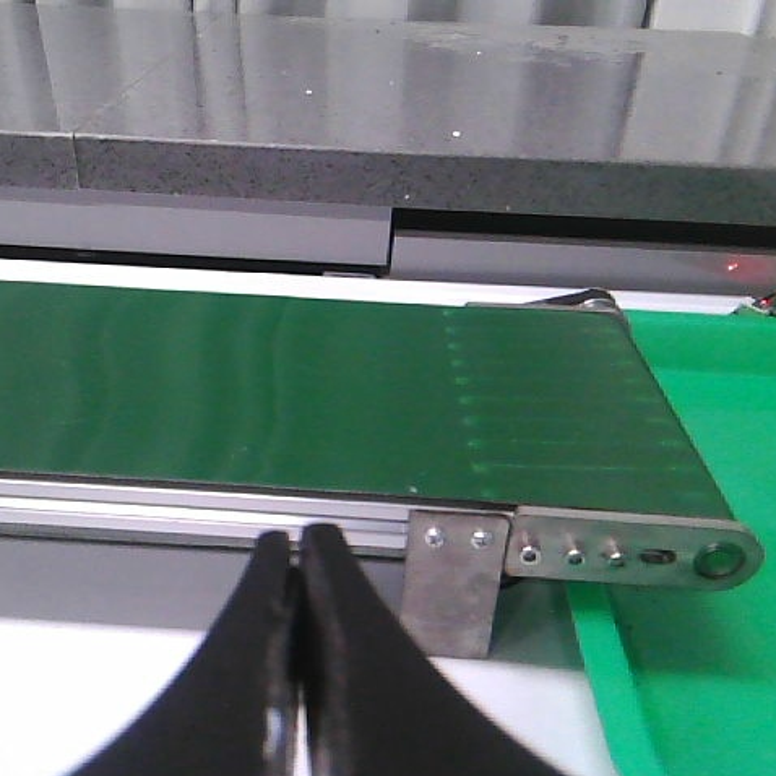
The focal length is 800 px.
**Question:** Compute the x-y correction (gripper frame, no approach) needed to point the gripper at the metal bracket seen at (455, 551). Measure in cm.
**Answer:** right by 5.2 and down by 8.4

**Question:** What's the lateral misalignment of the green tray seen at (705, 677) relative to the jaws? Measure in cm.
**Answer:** right by 14.6

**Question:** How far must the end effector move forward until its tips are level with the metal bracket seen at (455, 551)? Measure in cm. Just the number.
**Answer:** 13.9

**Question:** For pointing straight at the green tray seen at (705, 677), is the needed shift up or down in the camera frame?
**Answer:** down

